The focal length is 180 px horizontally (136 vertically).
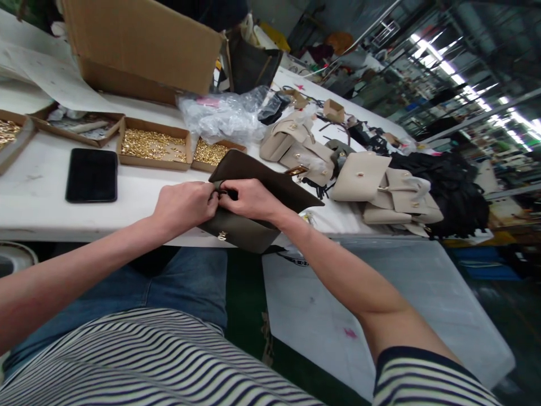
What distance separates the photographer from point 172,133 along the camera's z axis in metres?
0.45

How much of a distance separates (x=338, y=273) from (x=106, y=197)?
46.1 cm

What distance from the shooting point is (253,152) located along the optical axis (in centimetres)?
64.3

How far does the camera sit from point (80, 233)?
0.876 feet

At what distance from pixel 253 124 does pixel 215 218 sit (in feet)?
1.38

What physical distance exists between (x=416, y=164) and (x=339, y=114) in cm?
64.3

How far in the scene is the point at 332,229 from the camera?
671 mm

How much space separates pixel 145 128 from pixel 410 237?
1.29m

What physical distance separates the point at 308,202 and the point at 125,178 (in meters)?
0.41

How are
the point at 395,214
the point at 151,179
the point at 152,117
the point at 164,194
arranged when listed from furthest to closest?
the point at 395,214 → the point at 152,117 → the point at 151,179 → the point at 164,194

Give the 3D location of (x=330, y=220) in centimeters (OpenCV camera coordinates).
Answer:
(20.9, 8.5, 70.4)

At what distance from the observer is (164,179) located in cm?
40.0

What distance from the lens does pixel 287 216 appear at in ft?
1.03

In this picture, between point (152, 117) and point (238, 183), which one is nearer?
point (238, 183)

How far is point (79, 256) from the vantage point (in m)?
0.17

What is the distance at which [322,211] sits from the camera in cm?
69.9

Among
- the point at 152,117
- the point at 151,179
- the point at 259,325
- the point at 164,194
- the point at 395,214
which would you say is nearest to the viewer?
the point at 164,194

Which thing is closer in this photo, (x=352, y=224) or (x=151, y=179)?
(x=151, y=179)

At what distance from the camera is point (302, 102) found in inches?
40.47

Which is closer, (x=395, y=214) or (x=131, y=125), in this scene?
(x=131, y=125)

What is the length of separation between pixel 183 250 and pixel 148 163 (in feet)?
1.16

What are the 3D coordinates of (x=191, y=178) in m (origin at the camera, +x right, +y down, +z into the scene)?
(-0.214, -0.088, 0.446)

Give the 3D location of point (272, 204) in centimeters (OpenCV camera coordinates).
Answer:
(0.0, 0.5, 31.3)
